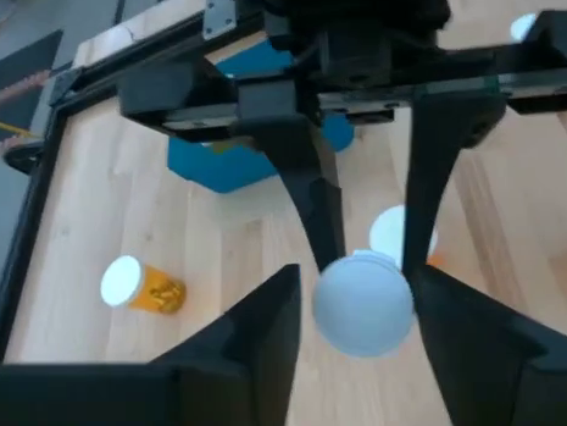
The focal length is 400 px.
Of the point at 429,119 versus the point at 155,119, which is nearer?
the point at 429,119

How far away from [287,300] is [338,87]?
0.298ft

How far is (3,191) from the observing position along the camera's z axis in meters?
2.413

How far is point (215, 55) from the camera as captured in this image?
552 millimetres

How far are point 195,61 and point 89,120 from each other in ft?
1.842

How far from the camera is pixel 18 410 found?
0.129 ft

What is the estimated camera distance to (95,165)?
578 millimetres

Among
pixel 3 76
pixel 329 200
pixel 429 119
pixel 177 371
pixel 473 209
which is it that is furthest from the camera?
pixel 3 76

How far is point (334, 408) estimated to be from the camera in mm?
295

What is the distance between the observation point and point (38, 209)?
0.583 meters

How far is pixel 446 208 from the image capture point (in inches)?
12.53

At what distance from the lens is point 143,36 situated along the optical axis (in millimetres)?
658

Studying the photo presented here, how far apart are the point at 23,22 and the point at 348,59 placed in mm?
4165

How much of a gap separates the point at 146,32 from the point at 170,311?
47.4cm

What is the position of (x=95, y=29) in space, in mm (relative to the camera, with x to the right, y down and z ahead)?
(-1256, -1233, 2790)

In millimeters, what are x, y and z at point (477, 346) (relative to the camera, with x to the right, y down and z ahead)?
(35, 24, 68)

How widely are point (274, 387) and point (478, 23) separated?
1.401ft

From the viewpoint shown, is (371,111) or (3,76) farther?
(3,76)

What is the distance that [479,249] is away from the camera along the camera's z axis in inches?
11.49

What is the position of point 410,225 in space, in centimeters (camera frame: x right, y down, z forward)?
(4.6, 0.4, 13.9)

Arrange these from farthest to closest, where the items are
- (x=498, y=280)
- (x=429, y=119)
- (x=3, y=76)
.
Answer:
1. (x=3, y=76)
2. (x=498, y=280)
3. (x=429, y=119)

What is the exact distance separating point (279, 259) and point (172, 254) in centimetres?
13.4

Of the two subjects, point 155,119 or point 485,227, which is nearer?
point 155,119
